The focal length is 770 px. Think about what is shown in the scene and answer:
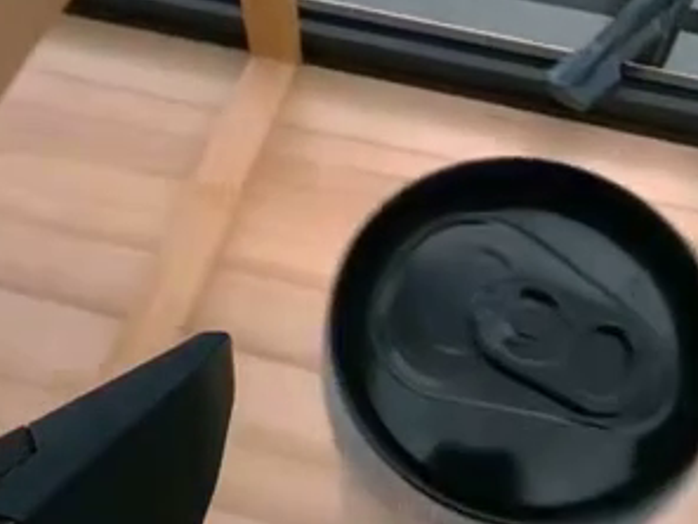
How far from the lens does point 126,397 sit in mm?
85

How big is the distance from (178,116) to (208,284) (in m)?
0.081

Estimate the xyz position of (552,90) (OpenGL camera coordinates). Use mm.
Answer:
(82, 68, -298)

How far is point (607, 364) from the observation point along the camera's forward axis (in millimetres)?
115

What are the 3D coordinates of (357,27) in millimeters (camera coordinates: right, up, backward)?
(4, 99, -319)

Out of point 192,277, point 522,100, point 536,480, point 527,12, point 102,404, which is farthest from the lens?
point 527,12

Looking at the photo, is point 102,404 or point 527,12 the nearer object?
point 102,404

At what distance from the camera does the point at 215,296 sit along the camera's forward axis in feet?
0.905

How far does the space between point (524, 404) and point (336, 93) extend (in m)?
0.224

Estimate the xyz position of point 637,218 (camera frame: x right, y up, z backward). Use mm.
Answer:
(48, 7, -124)

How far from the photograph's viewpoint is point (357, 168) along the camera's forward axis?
11.75 inches

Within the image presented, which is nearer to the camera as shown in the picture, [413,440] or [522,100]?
[413,440]

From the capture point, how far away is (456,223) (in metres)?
0.127

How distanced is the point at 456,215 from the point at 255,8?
20.8 centimetres

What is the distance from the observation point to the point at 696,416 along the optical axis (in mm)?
112

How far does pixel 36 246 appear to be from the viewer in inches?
11.47

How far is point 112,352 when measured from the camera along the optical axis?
0.267m

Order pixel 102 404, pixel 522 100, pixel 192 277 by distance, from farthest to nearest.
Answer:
pixel 522 100, pixel 192 277, pixel 102 404

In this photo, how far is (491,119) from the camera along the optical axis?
1.010ft

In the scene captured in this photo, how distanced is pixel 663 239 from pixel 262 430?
164mm

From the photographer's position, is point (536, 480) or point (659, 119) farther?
point (659, 119)

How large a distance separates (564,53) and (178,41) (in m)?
0.167

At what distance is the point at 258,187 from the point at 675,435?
0.210 m
